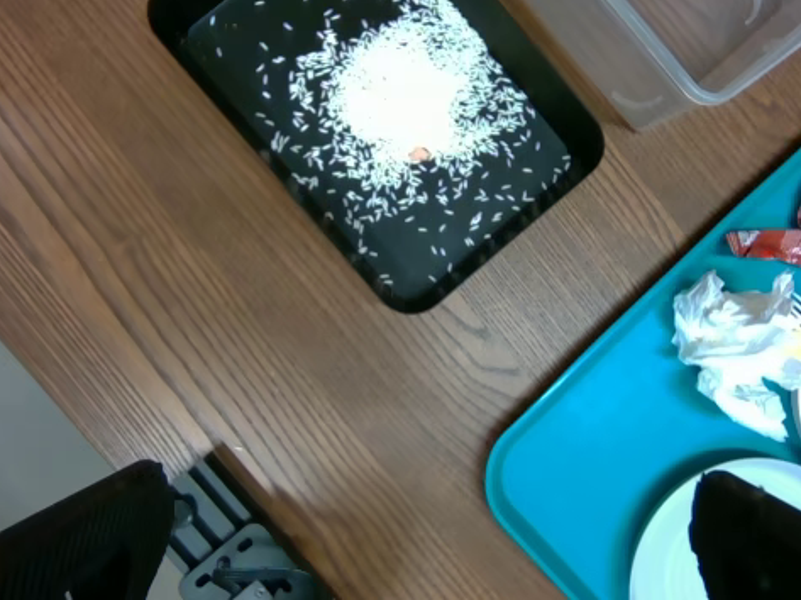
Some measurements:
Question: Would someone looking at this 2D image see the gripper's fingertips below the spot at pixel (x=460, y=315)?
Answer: Yes

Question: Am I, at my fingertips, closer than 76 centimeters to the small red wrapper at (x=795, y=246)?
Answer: Yes

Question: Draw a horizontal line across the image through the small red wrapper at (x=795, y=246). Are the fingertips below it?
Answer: Yes

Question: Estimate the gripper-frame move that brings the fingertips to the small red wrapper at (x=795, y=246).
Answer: 25.9 centimeters right, then 6.8 centimeters down, then 29.8 centimeters forward

